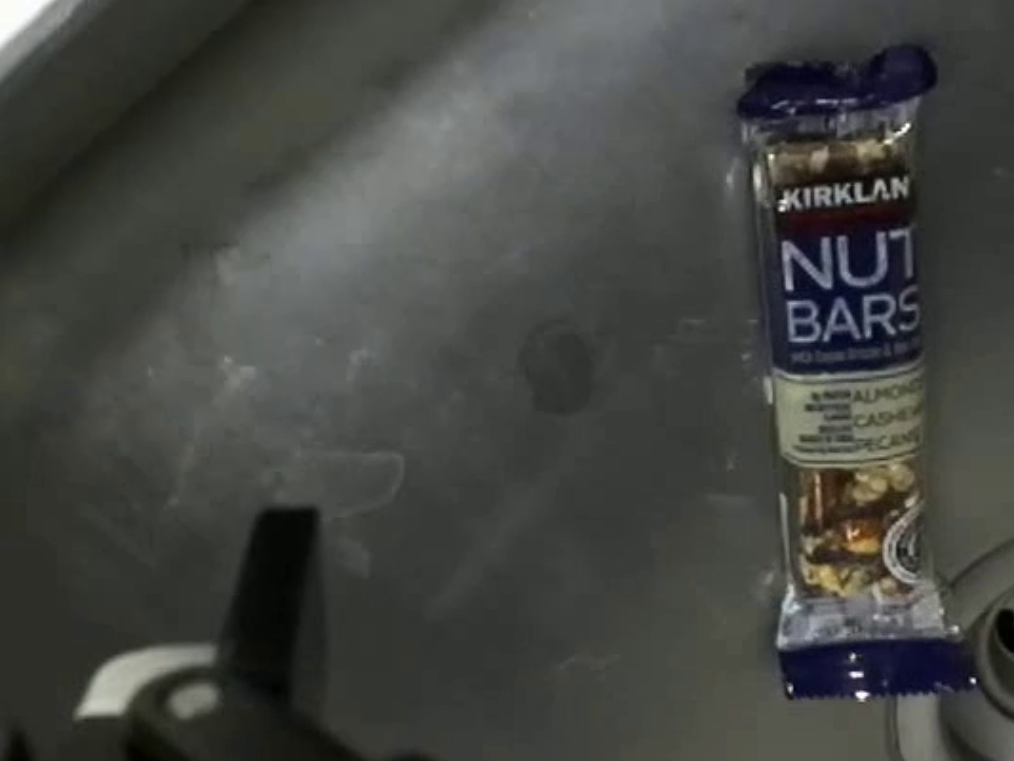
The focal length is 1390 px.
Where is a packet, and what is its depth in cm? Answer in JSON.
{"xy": [866, 636], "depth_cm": 34.4}
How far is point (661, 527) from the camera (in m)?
0.356
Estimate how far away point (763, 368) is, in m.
0.340
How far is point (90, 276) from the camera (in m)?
0.332
